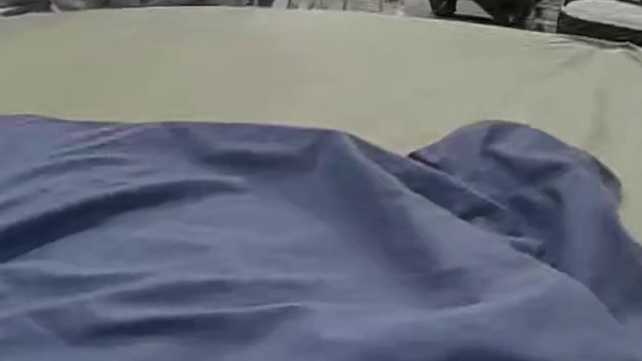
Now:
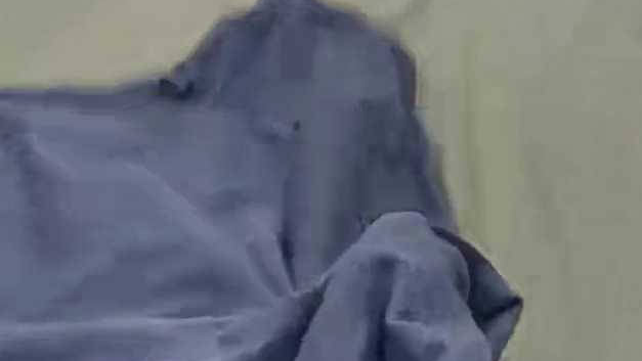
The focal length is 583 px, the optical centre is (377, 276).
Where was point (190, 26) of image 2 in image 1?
[396, 130]
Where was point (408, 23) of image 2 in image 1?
[596, 147]
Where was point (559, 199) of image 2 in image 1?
out of view
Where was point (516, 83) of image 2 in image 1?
out of view
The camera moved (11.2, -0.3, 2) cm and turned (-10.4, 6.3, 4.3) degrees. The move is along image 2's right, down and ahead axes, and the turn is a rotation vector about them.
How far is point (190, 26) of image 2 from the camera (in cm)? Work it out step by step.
In image 1: (396, 130)
Lens distortion: too large to triangulate
Estimated depth ≈ 46.7 cm
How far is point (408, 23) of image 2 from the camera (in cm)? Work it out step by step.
In image 1: (596, 147)
Lens distortion: too large to triangulate
Estimated depth ≈ 49.3 cm
